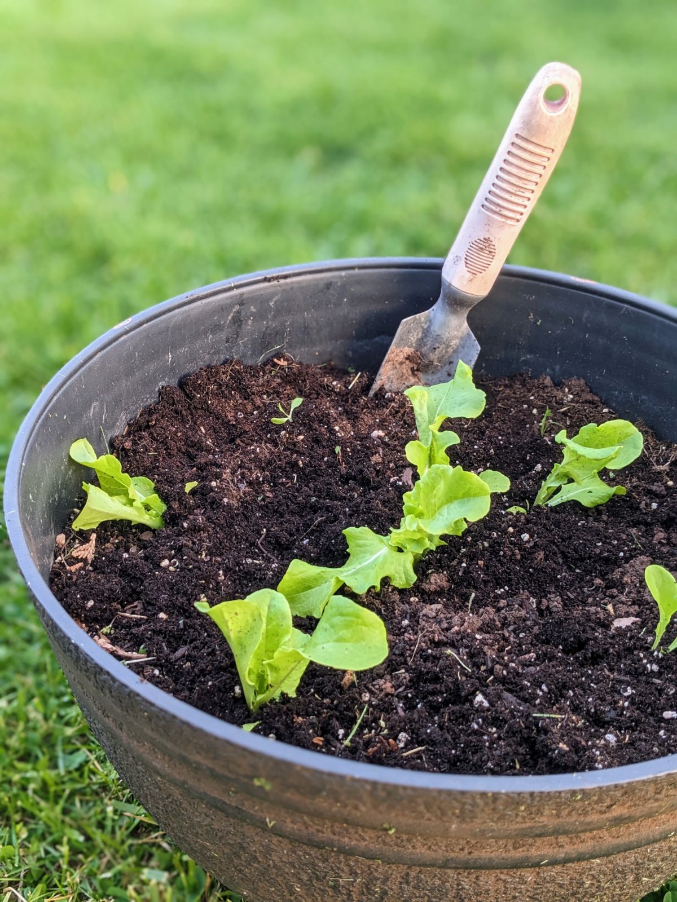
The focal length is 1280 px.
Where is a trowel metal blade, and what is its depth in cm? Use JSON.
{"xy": [426, 353], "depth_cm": 69.3}
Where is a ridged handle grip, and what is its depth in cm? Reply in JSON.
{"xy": [513, 181], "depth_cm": 62.7}
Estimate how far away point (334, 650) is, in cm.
48.7
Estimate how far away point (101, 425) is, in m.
0.629
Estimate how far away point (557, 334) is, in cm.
70.7
